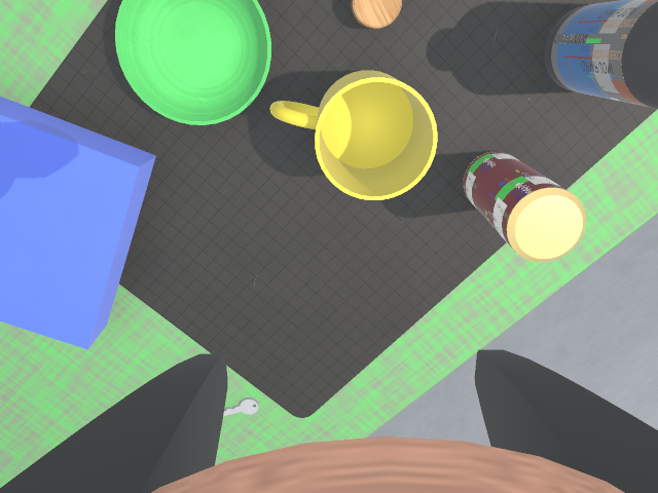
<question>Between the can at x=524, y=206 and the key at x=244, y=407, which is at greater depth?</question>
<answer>the key</answer>
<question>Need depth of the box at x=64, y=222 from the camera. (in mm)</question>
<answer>449 millimeters</answer>
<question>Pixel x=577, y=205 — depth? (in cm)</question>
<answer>35.7 centimeters</answer>
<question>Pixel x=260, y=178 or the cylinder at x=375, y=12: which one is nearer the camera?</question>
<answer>the cylinder at x=375, y=12</answer>
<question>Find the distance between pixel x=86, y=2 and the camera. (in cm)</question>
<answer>43.5 centimeters</answer>
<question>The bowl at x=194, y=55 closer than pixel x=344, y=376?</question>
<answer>yes</answer>
